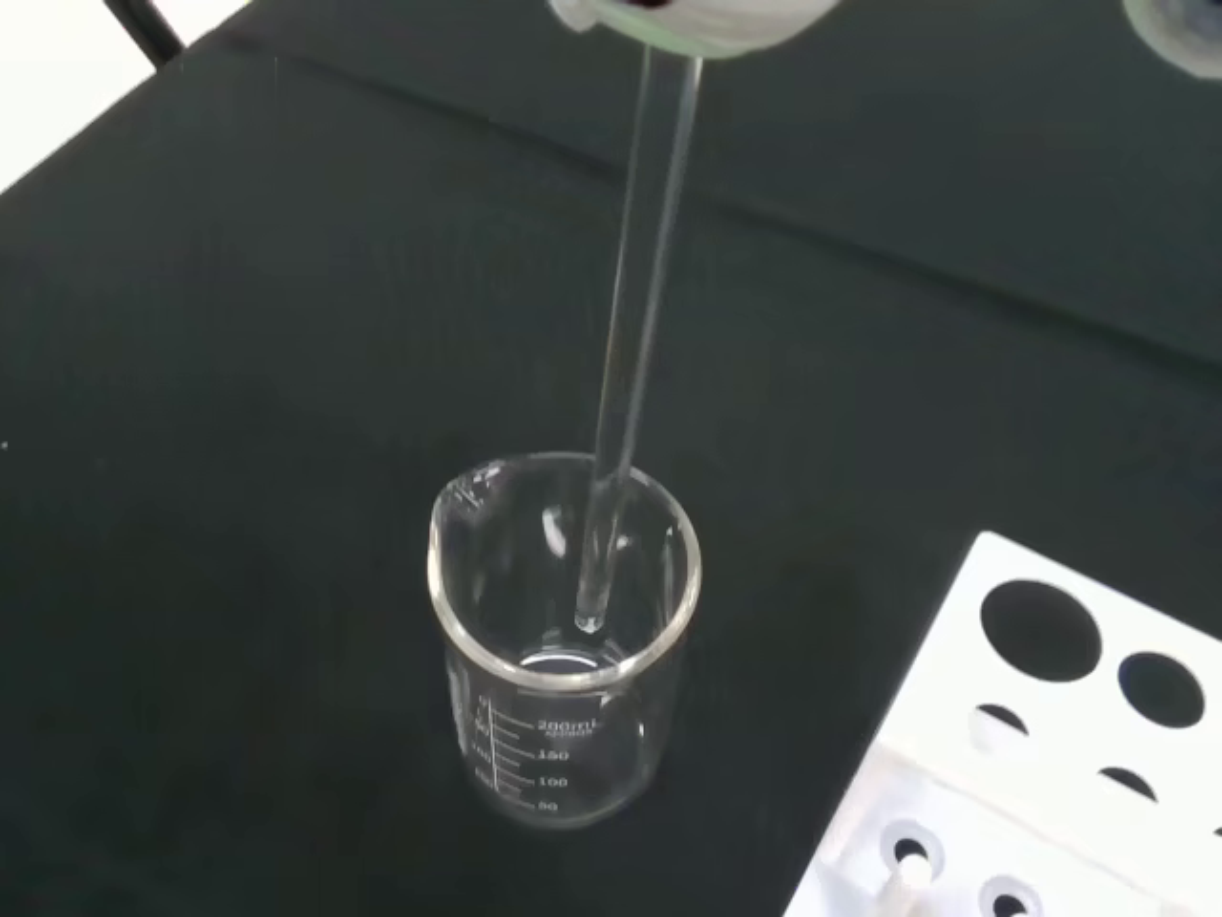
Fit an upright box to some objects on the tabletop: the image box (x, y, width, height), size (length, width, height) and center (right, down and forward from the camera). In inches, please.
- clear glass beaker: [428, 453, 273, 374]; [2.7, 2.6, 3.8]; [-0.6, 2.1, 13.1] in

